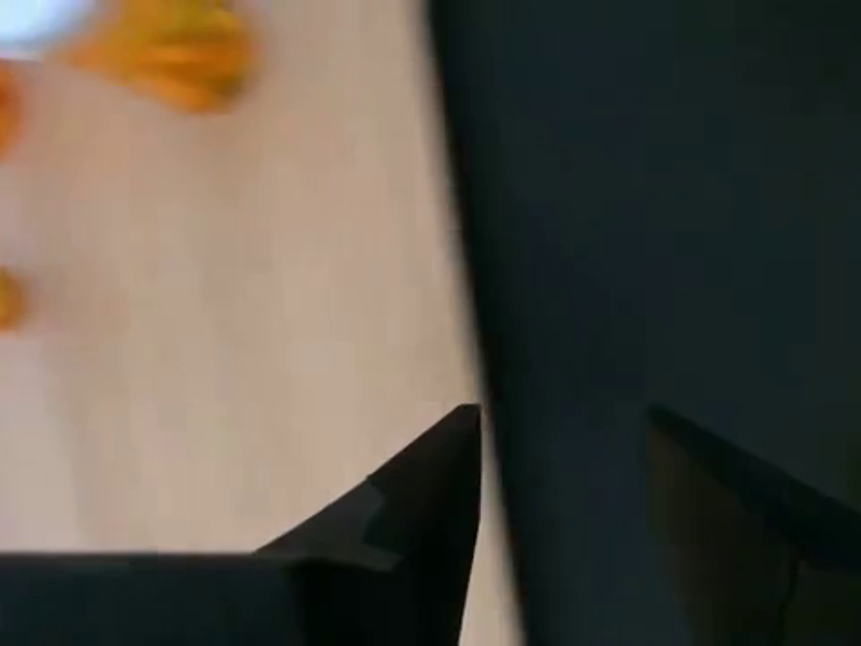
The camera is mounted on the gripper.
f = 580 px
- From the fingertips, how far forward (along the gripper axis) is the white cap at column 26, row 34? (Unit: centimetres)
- That'd be 4 cm.
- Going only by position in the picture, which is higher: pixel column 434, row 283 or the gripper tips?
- Pixel column 434, row 283 is higher in the picture.
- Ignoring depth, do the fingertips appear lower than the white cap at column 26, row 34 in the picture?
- Yes.
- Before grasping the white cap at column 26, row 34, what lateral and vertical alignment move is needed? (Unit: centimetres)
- Jog 11 cm left and 7 cm up.
